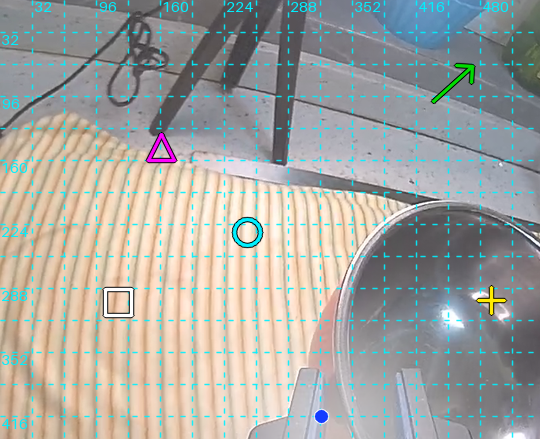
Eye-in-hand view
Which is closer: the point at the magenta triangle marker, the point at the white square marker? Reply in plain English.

It's the point at the white square marker.

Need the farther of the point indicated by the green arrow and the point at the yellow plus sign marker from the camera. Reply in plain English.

The point indicated by the green arrow, it's more distant.

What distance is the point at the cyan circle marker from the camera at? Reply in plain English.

30.8 cm, roughly.

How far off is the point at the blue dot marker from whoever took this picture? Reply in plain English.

It's 9.9 cm away.

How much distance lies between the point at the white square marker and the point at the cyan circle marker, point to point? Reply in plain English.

About 9.5 cm.

